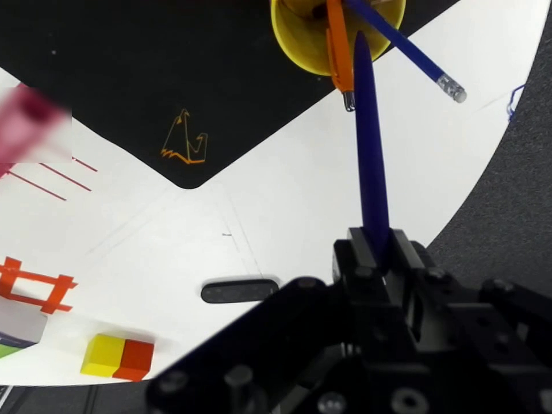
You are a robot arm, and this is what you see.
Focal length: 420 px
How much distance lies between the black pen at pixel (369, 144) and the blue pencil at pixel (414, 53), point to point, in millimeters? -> About 80 mm
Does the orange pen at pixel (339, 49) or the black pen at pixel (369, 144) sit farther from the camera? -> The orange pen
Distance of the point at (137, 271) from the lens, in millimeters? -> About 580 mm
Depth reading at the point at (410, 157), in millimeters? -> About 458 mm
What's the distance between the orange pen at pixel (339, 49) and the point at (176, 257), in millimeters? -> About 390 mm
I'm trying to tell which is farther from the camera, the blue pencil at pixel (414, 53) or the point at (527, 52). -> The point at (527, 52)
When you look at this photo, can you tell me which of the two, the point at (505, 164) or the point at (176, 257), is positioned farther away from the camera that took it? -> The point at (505, 164)
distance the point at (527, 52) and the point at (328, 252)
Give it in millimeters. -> About 329 mm
